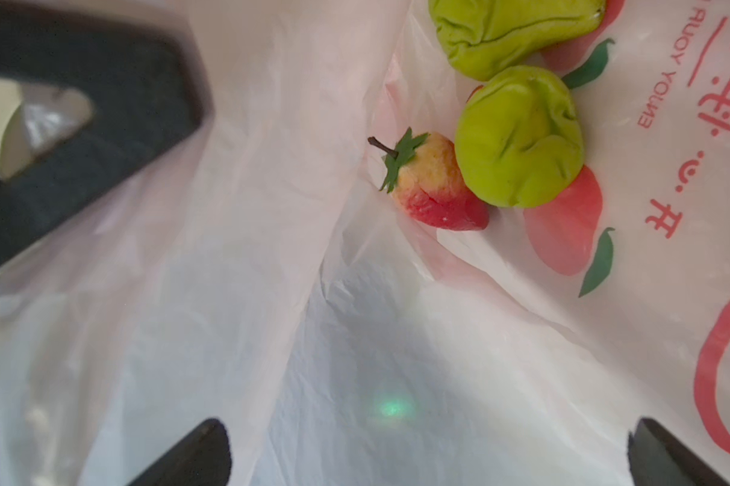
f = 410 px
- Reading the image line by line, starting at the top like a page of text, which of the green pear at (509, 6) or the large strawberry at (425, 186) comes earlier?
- the green pear
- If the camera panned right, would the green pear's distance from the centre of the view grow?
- no
